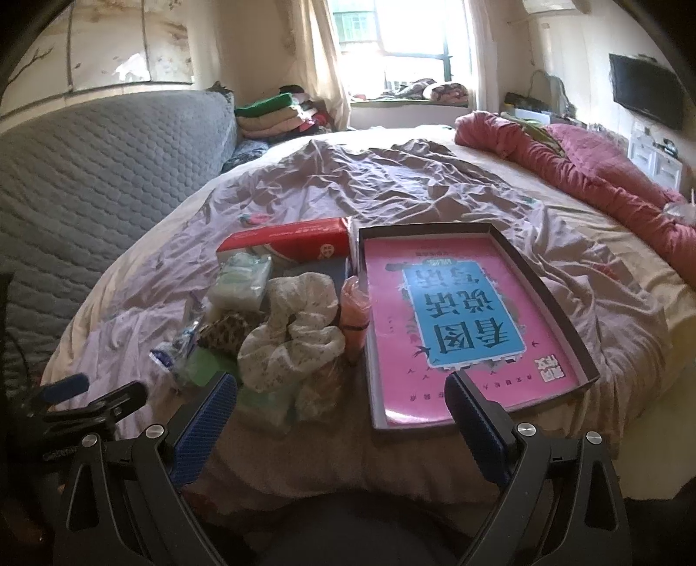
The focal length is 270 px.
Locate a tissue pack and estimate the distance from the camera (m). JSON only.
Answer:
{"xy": [240, 283], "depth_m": 0.256}

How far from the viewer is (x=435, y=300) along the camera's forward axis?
0.297 metres

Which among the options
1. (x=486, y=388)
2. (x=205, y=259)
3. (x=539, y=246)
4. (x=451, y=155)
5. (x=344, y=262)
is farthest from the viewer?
(x=451, y=155)

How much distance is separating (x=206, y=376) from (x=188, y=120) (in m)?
1.318

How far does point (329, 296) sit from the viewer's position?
8.73 inches

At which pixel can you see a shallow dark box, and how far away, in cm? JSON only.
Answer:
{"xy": [530, 283], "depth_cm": 28.0}

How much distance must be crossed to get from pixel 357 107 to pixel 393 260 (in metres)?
2.778

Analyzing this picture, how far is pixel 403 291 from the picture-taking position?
316mm

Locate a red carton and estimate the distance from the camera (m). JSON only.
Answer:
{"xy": [287, 241], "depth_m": 0.300}

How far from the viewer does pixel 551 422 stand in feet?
0.584

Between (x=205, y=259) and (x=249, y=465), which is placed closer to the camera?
(x=249, y=465)

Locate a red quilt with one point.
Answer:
(587, 174)

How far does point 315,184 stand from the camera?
2.114ft

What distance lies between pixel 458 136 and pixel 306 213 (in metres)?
0.976

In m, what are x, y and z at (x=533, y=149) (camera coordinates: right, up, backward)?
(0.689, 0.539, -0.680)

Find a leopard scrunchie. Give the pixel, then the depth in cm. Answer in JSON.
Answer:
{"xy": [225, 333], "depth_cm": 21.0}

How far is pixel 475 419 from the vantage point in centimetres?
7.8

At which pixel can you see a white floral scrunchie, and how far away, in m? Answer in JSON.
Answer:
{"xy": [292, 331], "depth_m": 0.198}

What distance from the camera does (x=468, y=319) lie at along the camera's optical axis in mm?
269

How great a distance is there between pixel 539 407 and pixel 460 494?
10.1 centimetres

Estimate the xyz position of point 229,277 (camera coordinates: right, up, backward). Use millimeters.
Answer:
(-117, 22, -261)

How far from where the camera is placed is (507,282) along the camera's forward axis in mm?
306
